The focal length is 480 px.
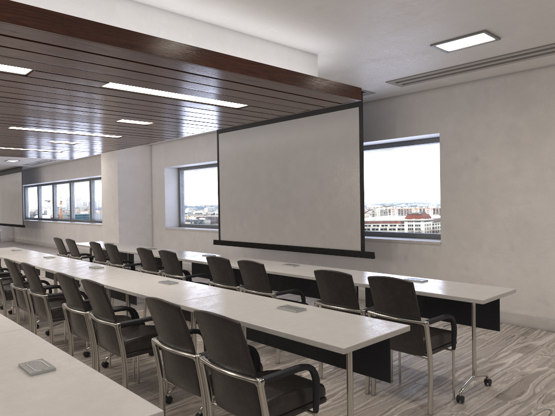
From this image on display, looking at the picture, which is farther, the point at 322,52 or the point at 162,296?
the point at 322,52

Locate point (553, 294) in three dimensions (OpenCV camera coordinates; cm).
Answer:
(305, 95, 531)

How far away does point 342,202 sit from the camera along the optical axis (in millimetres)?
6634

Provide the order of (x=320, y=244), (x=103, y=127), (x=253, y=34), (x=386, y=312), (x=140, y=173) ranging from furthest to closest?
(x=140, y=173), (x=320, y=244), (x=103, y=127), (x=253, y=34), (x=386, y=312)

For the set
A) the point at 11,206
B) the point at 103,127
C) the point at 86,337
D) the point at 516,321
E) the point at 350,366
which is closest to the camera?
the point at 350,366

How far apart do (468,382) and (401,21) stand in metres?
2.86

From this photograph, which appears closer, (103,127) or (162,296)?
(162,296)

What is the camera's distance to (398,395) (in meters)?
3.63

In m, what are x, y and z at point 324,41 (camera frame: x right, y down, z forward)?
(0.43, -1.52, 4.37)

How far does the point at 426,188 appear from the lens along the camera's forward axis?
6.87 m

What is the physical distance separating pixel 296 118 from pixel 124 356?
476 cm

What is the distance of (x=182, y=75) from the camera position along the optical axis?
3721 millimetres

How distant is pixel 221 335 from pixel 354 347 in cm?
64

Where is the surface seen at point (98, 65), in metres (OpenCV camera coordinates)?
(-1.27, -1.02, 3.41)

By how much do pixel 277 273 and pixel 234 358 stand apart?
8.01 feet

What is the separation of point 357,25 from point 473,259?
11.2ft

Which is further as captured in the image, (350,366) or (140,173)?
(140,173)

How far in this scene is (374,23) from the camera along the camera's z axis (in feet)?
12.9

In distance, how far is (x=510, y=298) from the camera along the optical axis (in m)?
5.64

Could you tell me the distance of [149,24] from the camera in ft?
11.5

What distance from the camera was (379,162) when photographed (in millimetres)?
7442

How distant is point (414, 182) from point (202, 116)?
330cm

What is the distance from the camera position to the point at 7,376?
76.5 inches
